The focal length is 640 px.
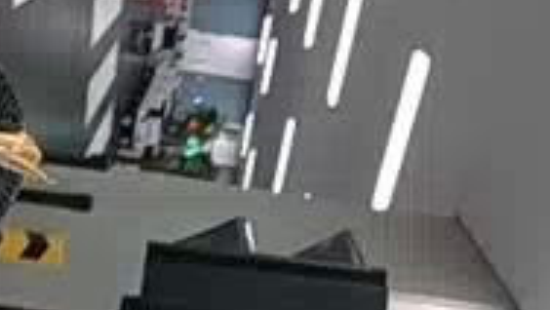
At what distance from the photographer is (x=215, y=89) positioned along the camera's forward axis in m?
14.84

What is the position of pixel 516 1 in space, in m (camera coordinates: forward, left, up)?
(3.150, -1.158, 0.745)

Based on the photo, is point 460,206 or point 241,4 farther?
point 241,4

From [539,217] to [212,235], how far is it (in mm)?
1455

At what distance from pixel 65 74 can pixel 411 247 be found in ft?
12.54

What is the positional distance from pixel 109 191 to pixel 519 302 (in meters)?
1.90

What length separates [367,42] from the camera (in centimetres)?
586.8

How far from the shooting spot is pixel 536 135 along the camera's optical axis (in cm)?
280.0

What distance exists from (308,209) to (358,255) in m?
1.16

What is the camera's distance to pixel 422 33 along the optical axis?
442.7 centimetres

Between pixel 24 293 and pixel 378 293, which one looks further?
pixel 24 293

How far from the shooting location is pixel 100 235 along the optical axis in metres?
2.69

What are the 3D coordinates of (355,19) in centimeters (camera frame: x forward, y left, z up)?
(640.4, -78.7, 136.3)

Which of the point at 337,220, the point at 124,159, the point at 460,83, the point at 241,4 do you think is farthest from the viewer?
the point at 241,4

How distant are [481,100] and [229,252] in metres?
2.01

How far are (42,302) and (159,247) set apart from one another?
106.6 cm

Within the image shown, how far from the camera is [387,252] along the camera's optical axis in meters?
2.96

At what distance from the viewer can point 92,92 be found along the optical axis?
7173 millimetres

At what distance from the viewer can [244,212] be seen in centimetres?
309.8

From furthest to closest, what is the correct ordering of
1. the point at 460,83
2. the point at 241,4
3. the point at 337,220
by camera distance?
the point at 241,4 > the point at 460,83 > the point at 337,220

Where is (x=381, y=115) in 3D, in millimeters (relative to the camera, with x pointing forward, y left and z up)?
(5052, -821, 311)

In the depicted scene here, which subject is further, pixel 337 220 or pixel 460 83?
pixel 460 83

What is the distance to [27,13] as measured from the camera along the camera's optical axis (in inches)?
165.21
